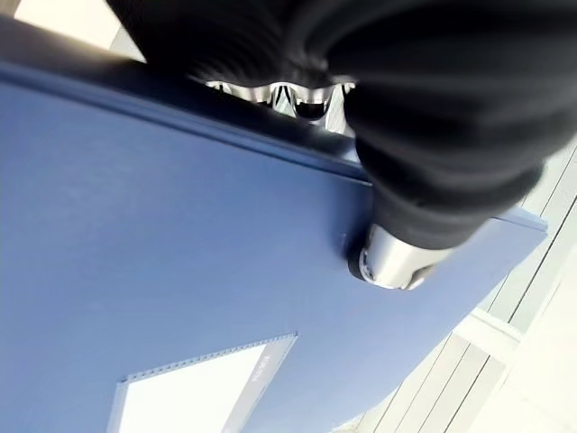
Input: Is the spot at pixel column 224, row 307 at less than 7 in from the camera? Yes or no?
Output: yes
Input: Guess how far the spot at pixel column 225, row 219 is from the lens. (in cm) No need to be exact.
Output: 7 cm
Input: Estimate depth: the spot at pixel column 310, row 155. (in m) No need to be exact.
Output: 0.07 m
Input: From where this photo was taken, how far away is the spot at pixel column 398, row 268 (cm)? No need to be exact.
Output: 9 cm
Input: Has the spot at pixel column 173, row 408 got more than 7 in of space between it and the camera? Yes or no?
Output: no
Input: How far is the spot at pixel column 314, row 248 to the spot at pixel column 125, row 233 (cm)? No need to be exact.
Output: 6 cm
